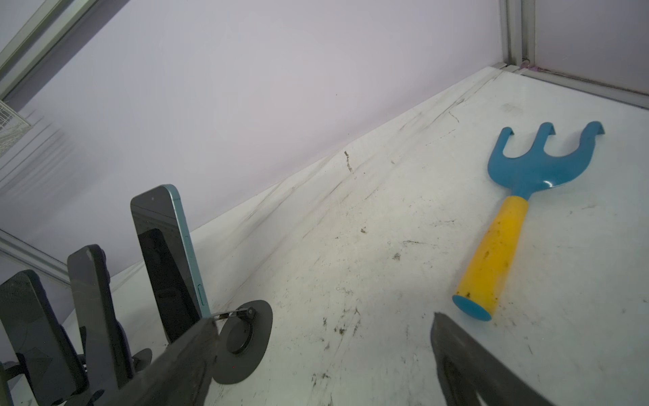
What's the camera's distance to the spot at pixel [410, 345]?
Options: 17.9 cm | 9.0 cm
17.9 cm
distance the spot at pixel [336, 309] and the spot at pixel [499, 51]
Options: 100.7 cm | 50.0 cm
50.0 cm
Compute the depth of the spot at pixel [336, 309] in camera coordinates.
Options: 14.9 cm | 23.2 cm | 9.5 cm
23.2 cm
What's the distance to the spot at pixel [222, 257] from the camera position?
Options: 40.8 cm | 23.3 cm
40.8 cm
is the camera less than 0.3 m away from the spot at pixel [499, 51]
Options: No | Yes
No
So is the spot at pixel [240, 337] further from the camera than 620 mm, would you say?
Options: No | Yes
No
